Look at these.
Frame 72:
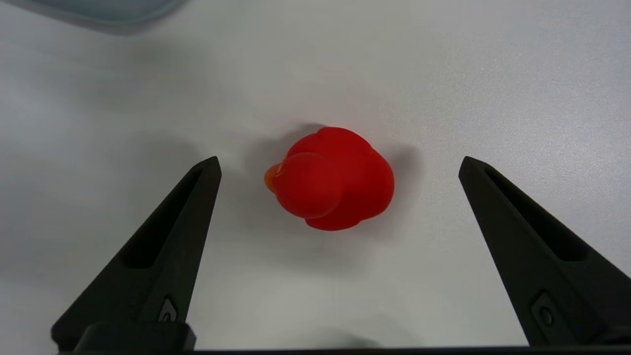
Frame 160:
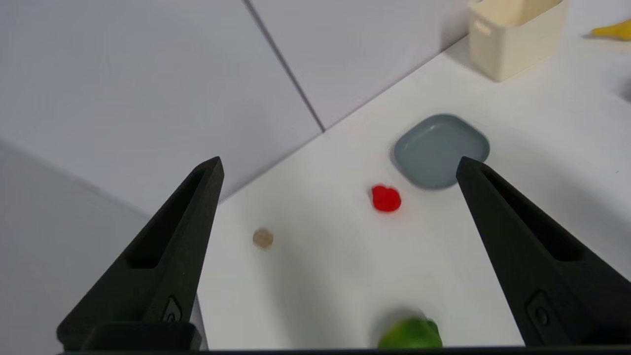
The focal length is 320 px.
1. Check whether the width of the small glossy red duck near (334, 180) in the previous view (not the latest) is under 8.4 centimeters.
Yep.
